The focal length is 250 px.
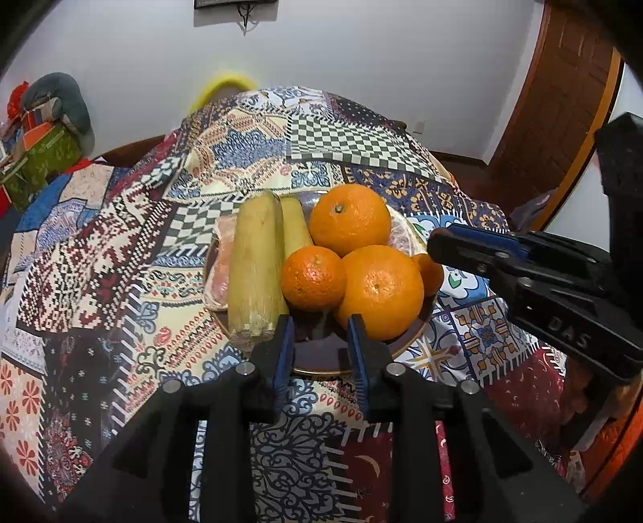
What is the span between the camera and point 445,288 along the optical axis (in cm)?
20.5

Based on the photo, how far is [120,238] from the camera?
0.184 m

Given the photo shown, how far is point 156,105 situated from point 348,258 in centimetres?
143.1

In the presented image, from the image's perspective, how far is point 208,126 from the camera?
404 mm

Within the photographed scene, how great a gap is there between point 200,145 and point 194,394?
1.181ft

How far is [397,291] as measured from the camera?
14.1cm

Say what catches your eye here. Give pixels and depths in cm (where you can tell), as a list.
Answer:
- dark plate (322,369): 13.7 cm
- wooden door (563,121)
- mandarin (314,280): 12.8 cm

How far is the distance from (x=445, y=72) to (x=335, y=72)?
0.760 m

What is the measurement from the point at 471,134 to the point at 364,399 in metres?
2.227

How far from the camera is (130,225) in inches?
7.86

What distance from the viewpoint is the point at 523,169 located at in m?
1.375

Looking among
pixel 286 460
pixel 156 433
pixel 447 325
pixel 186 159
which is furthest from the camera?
pixel 186 159

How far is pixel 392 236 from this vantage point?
211 millimetres

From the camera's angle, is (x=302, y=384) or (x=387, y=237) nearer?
(x=302, y=384)

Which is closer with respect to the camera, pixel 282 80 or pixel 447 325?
pixel 447 325

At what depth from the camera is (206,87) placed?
94.7 centimetres

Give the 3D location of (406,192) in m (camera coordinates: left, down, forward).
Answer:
(-0.108, -0.087, 0.299)

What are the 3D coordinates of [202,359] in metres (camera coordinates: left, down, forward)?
(0.080, 0.067, 0.142)
